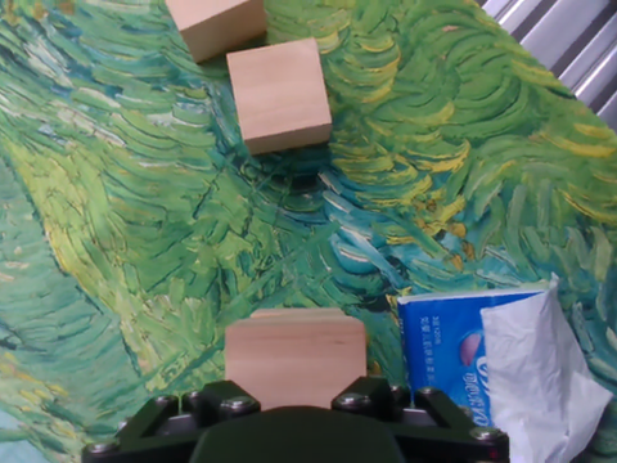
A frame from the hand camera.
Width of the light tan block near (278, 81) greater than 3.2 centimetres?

Yes.

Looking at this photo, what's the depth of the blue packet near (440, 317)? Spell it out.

Thirty-eight centimetres.

